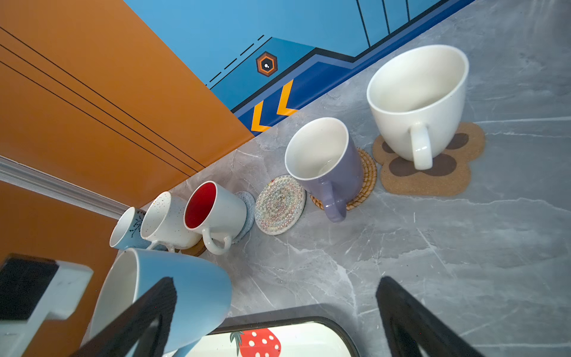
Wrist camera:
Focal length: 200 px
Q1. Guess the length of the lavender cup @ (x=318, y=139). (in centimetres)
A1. about 11.3 centimetres

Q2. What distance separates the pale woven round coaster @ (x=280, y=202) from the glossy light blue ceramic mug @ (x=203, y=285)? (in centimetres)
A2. about 18.4 centimetres

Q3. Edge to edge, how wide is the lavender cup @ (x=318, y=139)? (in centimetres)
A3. about 7.4 centimetres

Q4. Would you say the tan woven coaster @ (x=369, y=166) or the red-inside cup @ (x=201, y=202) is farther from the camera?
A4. the red-inside cup

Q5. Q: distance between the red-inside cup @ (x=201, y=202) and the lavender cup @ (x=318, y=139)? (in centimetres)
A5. about 24.4 centimetres

